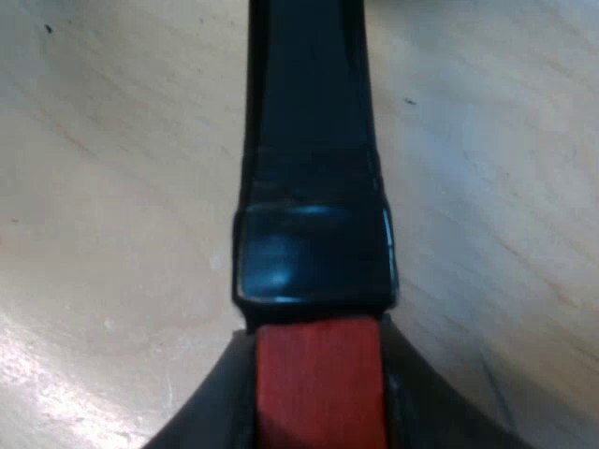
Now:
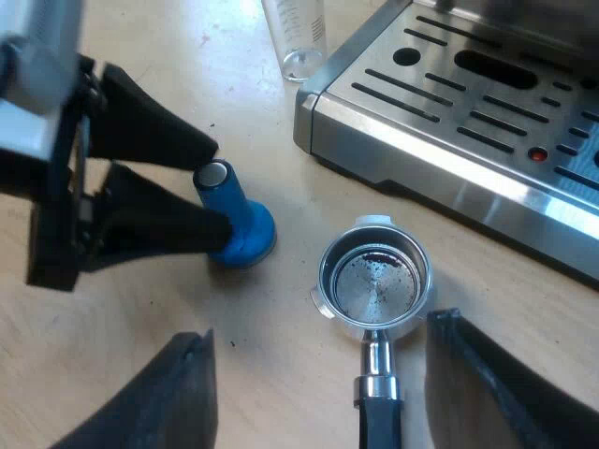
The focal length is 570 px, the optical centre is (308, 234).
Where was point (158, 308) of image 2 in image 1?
out of view
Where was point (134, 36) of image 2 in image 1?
out of view
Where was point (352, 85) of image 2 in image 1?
out of view
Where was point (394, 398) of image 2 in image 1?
hidden
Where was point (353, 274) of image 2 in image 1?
out of view
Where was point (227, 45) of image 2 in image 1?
out of view
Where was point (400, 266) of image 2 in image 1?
out of view
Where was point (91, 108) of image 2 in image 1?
out of view
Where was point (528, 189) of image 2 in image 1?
out of view
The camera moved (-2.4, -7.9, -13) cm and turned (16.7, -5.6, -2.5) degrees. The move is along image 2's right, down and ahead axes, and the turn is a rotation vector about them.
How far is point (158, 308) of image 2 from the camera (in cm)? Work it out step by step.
Match in image 1: out of view, so can't triangulate
Depth by eye: about 37.4 cm
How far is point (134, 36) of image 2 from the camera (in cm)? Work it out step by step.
Match in image 1: out of view, so can't triangulate
Depth by eye: about 54.4 cm
